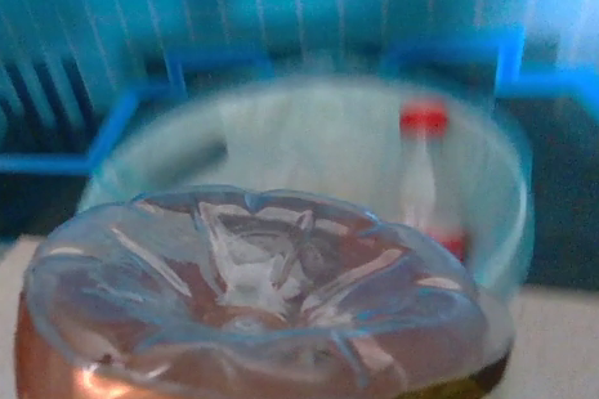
range to the red cap at <423, 116>	13.4in
the red cap at <423, 116> width (real)	1.2in
